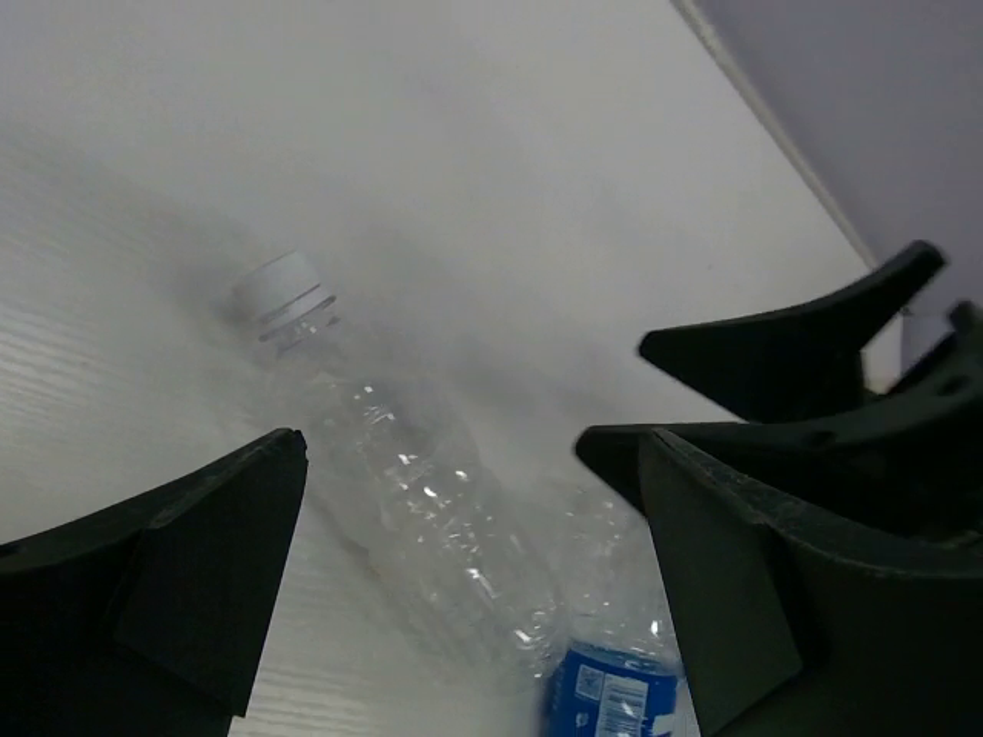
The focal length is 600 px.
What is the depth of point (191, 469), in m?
0.222
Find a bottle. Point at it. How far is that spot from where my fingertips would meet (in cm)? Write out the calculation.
Where the fingertips would meet: pixel (472, 442), depth ~ 14.9 cm
Bottle: pixel (401, 482), depth ~ 27.8 cm
Ahead = object depth - fingertip depth = 27.8 - 14.9 = 12.9 cm
Right of the fingertips ~ -3.8 cm
Down from the fingertips ~ 3.3 cm
Distance = sqrt(ahead**2 + right**2 + down**2) = sqrt(12.9**2 + (-3.8)**2 + 3.3**2) = 13.8 cm
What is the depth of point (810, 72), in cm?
57.3
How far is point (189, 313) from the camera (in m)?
0.226
